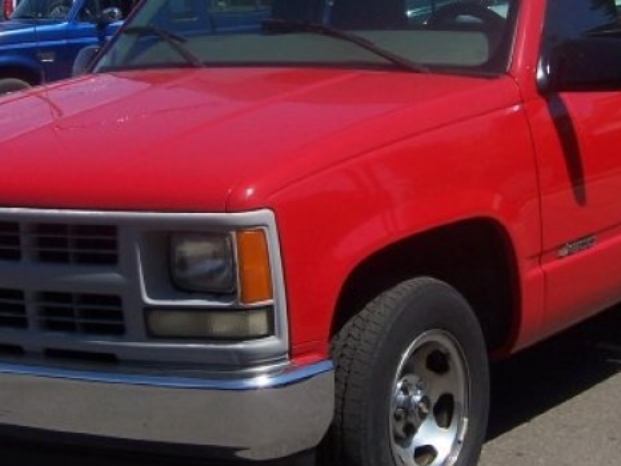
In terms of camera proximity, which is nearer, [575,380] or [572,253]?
[572,253]

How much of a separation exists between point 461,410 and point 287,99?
1.17m

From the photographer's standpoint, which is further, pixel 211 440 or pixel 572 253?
pixel 572 253

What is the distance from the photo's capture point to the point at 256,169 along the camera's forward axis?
366 cm

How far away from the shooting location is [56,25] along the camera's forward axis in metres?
15.3

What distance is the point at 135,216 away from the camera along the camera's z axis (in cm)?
362

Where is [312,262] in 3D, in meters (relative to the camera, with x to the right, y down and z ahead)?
(0.01, 0.08, 3.70)

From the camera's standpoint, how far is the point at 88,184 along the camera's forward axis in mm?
3737

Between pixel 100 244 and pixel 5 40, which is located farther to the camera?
pixel 5 40

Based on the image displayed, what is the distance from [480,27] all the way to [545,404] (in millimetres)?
1711

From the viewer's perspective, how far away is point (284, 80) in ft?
15.1

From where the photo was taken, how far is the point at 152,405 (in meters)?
3.62

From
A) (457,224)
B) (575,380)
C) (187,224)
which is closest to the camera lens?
(187,224)

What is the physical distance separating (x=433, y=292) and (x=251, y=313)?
0.77 meters

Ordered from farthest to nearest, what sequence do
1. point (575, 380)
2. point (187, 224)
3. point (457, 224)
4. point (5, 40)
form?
point (5, 40) → point (575, 380) → point (457, 224) → point (187, 224)

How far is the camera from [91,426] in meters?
3.70

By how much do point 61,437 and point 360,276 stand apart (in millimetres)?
1019

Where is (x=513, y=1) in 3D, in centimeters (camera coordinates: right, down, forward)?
(73, -83, 478)

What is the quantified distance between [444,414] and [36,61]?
11624 millimetres

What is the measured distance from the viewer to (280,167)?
12.1 ft

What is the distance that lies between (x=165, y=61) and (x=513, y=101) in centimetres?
147

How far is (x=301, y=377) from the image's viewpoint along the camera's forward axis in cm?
365

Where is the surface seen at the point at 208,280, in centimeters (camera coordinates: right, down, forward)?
(-28, 13, 364)
